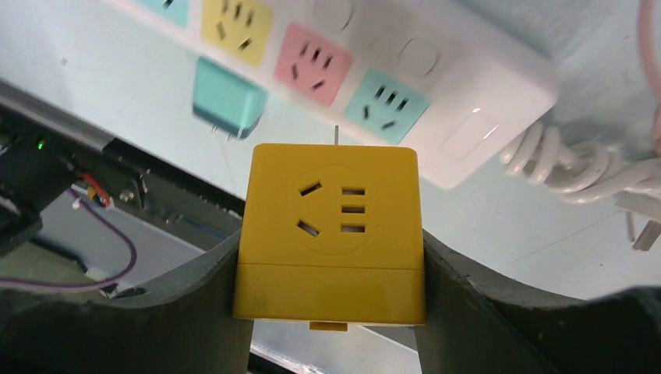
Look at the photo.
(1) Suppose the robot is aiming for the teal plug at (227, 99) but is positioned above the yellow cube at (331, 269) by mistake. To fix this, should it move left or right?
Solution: left
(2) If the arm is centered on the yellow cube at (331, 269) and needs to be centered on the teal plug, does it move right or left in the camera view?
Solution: left
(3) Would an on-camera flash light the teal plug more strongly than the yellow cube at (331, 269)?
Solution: no
